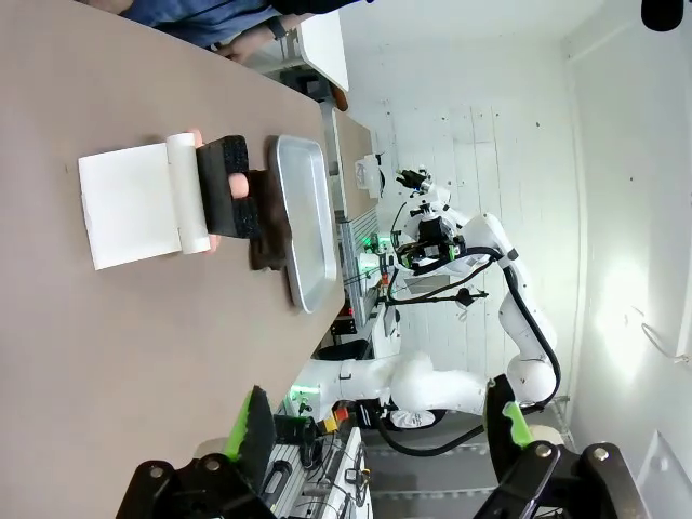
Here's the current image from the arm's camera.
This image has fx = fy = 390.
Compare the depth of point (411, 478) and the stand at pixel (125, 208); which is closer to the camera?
stand at pixel (125, 208)
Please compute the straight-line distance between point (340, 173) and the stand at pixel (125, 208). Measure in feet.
5.9
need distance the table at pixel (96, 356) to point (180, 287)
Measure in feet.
0.5
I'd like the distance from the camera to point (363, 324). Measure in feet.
7.4
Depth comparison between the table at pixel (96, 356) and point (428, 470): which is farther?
point (428, 470)
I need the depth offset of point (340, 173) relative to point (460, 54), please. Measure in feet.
-4.1
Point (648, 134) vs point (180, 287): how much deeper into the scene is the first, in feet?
4.9
